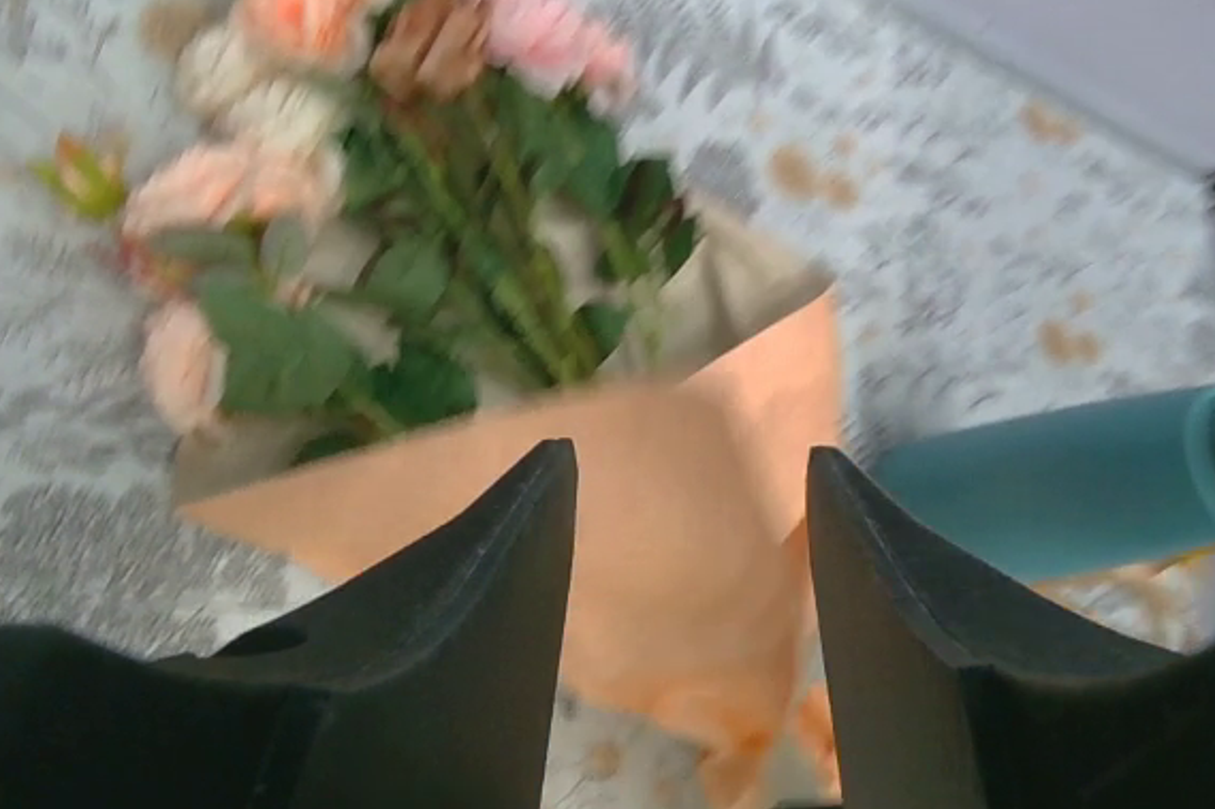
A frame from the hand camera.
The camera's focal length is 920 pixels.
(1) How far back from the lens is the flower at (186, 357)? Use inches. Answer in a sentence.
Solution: Measured from the camera, the flower at (186, 357) is 13.9 in away.
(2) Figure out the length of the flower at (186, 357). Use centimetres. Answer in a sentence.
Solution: Judging from the image, the flower at (186, 357) is about 5.3 cm long.
